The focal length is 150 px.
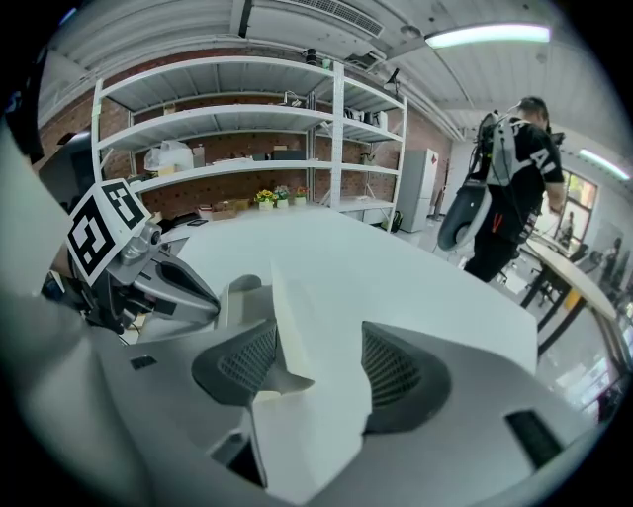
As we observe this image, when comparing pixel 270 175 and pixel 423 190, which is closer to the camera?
pixel 270 175

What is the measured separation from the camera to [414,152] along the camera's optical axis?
2045 mm

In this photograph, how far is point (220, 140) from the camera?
3.907ft

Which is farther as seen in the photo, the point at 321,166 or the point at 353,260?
the point at 321,166

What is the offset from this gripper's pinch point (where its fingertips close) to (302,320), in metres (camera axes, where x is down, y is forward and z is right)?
(0.037, 0.079, -0.014)

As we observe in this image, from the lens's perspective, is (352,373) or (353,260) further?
(353,260)

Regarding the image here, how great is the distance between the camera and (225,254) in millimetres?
326

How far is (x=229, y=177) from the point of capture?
4.655ft

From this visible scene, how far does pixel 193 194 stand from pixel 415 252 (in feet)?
6.498

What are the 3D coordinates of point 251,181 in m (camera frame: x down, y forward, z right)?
(-0.799, 1.545, -0.762)

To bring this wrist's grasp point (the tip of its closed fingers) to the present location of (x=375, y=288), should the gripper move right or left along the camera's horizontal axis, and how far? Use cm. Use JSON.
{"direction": "right", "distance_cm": 10.2}

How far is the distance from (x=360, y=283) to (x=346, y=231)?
0.782ft

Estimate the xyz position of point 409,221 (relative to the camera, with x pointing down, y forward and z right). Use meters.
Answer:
(-0.560, 2.506, 1.697)

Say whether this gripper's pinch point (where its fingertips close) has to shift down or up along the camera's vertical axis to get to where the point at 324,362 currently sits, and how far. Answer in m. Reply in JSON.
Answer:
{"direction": "down", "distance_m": 0.063}

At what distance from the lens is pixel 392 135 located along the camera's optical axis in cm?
137.3

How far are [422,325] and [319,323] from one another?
0.141 metres

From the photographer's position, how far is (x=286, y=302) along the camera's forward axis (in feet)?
0.695

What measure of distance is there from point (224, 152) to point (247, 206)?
0.678m

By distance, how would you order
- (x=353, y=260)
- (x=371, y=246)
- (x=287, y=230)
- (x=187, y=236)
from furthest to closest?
(x=187, y=236) > (x=287, y=230) > (x=371, y=246) > (x=353, y=260)

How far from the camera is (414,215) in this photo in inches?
94.28

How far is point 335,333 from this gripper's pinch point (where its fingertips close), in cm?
8.2

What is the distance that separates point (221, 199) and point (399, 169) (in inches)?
85.84

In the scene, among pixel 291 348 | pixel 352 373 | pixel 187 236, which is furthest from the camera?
pixel 187 236

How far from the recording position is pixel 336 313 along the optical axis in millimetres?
196

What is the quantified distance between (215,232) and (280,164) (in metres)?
0.838

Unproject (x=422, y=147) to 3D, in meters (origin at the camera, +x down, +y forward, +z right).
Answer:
(-2.366, 2.582, 2.364)

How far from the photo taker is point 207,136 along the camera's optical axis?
1.104 m
